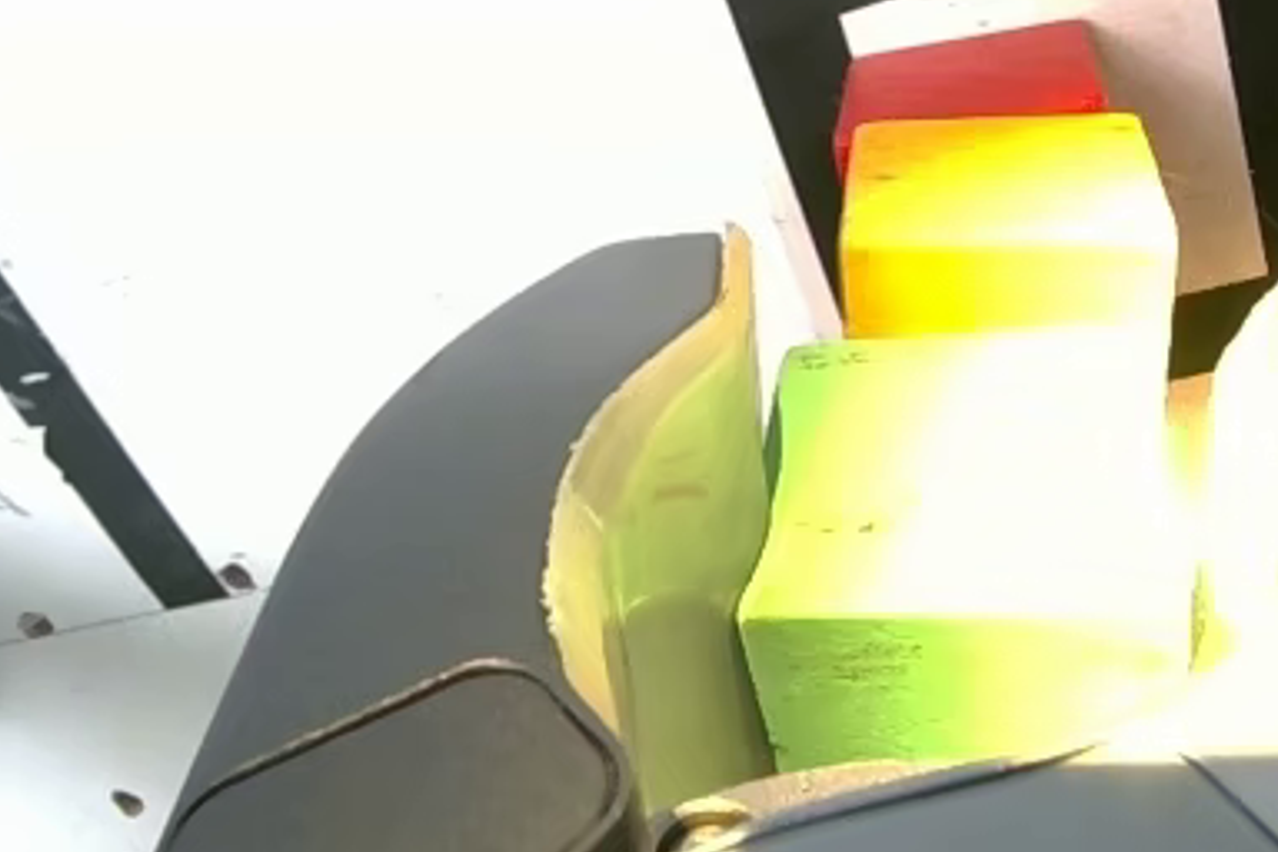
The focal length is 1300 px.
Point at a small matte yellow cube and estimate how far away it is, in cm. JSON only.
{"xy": [986, 224], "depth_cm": 16.2}
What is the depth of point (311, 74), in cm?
24.5
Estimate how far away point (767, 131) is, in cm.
23.9
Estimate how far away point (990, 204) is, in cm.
16.6
